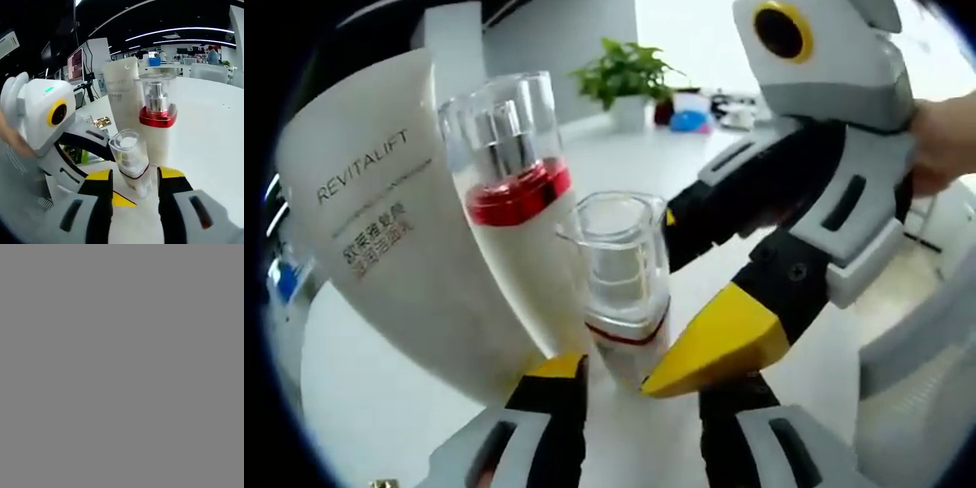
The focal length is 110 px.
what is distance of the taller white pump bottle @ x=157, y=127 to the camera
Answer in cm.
around 9.9 centimetres

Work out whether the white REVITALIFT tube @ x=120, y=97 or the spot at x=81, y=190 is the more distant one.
the white REVITALIFT tube @ x=120, y=97

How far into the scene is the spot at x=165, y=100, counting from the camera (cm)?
around 9.3 centimetres

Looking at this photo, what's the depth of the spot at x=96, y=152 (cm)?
around 13.7 centimetres

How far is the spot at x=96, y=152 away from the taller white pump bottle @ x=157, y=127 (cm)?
around 8.7 centimetres

